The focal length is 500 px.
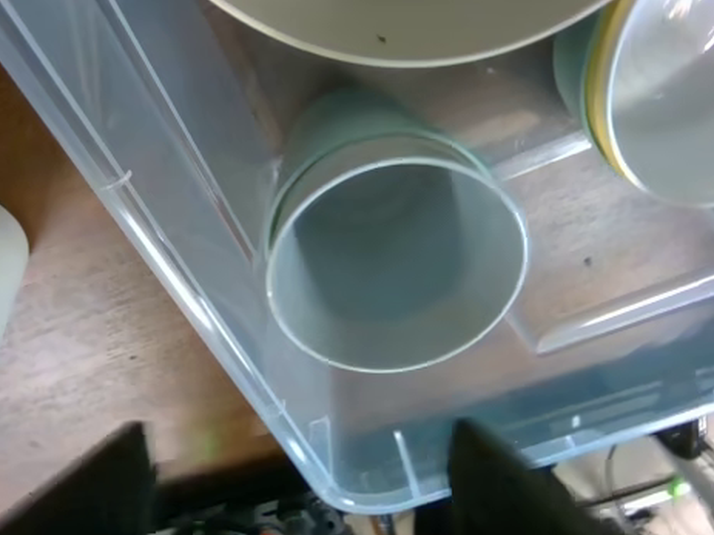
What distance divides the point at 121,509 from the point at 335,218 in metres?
0.19

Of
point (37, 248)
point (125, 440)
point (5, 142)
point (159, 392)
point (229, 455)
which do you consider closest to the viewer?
point (125, 440)

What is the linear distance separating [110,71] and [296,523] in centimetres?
36.2

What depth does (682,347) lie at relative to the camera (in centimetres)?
37.2

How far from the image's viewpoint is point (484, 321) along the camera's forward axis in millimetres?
168

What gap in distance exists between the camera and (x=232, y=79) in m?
0.22

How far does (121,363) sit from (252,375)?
199 millimetres

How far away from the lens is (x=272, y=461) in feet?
1.22

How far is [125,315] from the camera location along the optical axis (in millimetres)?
276

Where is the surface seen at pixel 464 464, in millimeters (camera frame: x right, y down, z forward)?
(18, 33, 84)

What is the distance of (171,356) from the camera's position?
299 mm

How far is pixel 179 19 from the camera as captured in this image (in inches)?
7.82

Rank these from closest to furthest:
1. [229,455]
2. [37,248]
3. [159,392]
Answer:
[37,248]
[159,392]
[229,455]

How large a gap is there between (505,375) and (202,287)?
0.28m

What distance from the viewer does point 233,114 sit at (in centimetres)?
22.3

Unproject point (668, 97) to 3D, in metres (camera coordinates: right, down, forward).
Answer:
(0.133, -0.073, 0.229)

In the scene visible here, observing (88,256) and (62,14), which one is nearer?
(62,14)

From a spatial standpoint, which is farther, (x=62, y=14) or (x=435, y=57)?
(x=435, y=57)

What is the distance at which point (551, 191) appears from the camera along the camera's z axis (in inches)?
11.00

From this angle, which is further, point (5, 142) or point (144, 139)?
point (5, 142)

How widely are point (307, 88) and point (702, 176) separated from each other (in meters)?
0.17

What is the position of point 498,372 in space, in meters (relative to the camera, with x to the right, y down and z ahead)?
(0.096, 0.072, 0.356)

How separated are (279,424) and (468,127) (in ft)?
0.56
